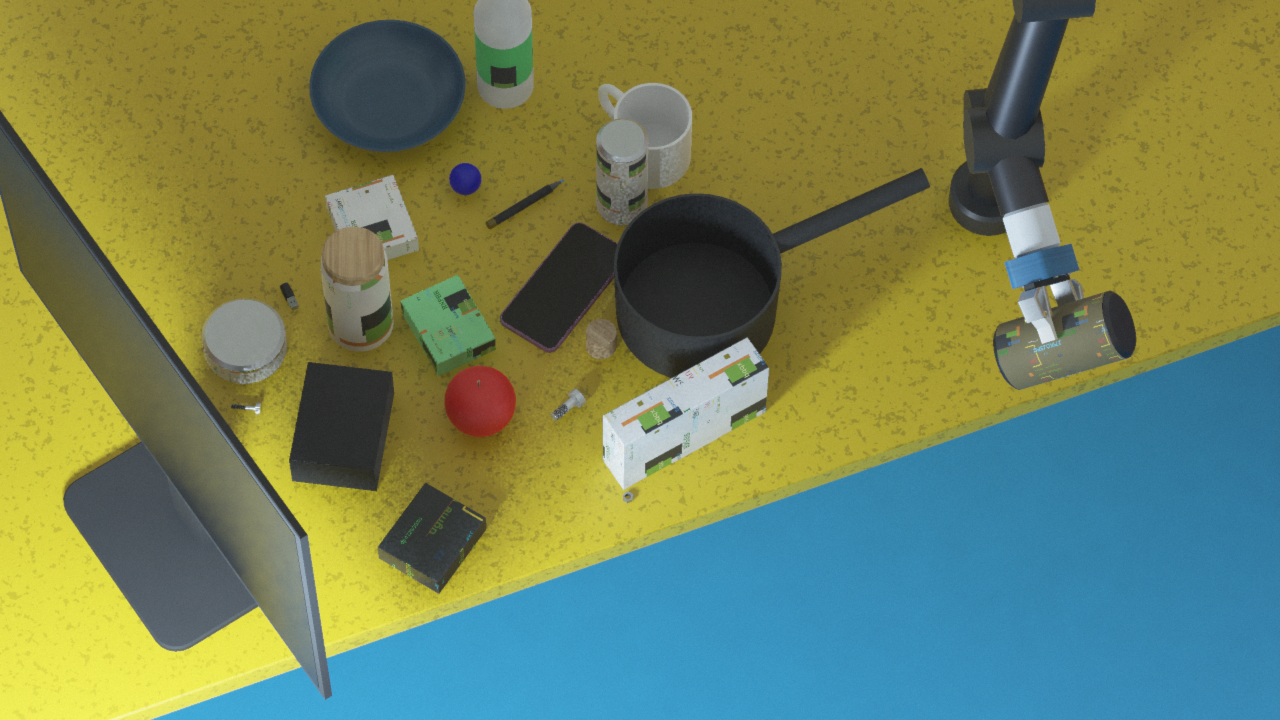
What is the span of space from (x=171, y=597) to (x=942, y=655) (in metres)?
1.065

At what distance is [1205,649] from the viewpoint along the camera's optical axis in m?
4.577

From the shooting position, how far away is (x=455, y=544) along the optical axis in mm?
3903

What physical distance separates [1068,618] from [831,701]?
29.8 centimetres

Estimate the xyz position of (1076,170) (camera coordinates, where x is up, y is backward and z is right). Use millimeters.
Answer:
(200, -4147, 460)

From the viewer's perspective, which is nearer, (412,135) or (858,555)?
(412,135)

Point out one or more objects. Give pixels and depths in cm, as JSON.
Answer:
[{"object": "box", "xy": [685, 413], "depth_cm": 389.8}]

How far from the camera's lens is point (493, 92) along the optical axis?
4.155 m

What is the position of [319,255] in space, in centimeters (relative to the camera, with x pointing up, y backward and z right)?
(10.9, -409.1, -33.3)

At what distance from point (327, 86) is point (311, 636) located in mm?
786

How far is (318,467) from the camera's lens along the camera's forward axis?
3.930 meters

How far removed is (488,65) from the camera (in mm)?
4112

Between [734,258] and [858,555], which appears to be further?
[858,555]

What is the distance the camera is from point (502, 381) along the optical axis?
3.955 meters

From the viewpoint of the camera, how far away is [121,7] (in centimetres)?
423.5

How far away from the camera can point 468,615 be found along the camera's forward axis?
4.591 meters

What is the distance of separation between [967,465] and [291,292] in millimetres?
999

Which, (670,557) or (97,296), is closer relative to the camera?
(97,296)
